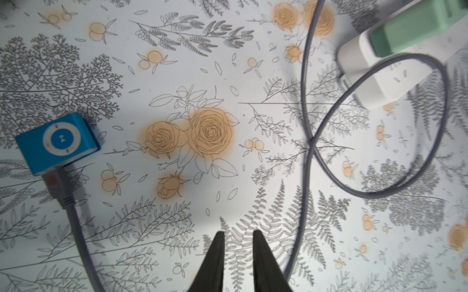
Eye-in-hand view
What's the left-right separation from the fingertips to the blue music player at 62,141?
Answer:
123 mm to the left, roughly.
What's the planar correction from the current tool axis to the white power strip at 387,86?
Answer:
Shift 151 mm to the right and 63 mm up.
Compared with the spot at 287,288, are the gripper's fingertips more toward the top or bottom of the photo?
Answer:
The gripper's fingertips are nearer the top of the photo than the spot at 287,288.
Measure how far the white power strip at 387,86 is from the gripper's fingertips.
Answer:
About 196 mm straight-line.
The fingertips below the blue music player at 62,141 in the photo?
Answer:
Yes.
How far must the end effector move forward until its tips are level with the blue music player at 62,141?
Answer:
About 43 mm along the axis.
